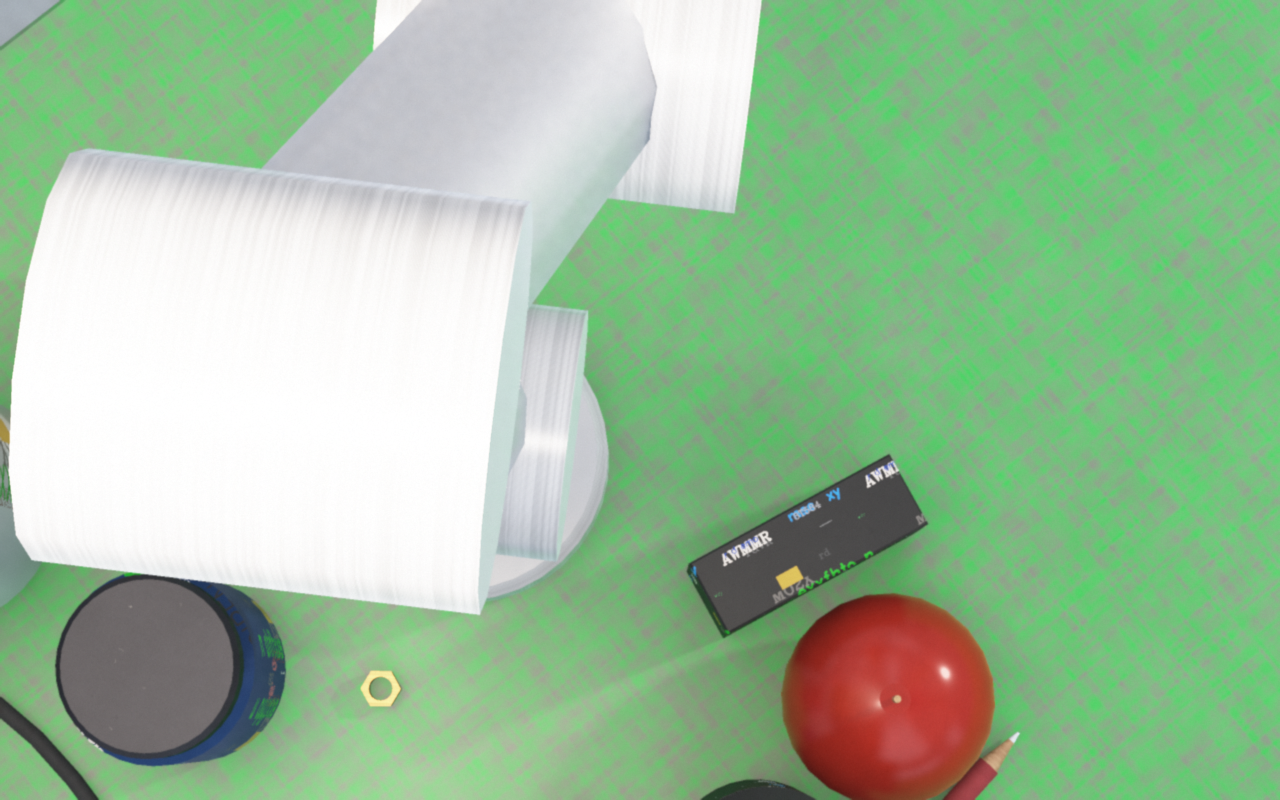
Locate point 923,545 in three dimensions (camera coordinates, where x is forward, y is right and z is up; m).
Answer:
(1.164, 0.106, -0.054)

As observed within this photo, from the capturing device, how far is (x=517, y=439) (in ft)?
2.987

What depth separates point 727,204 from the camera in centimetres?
74.5

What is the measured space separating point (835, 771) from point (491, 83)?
0.495 m

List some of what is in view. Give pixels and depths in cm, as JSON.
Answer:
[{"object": "box", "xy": [806, 546], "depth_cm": 109.7}, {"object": "jar", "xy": [169, 669], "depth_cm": 104.3}]

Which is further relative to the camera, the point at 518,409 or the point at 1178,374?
the point at 1178,374

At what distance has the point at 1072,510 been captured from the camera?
3.824ft

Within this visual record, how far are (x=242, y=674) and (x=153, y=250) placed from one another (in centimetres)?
49.7

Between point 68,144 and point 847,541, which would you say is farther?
point 68,144

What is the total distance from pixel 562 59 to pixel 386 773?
52.7 cm

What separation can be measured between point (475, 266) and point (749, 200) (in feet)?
2.001

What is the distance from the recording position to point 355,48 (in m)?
1.184

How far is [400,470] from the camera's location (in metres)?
0.568

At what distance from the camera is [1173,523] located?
1165 millimetres

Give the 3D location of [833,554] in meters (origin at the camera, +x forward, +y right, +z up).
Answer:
(1.097, 0.068, -0.054)

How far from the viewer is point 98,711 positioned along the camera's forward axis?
104.1 centimetres

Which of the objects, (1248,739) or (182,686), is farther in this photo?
(1248,739)

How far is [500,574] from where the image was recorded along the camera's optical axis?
3.703 feet
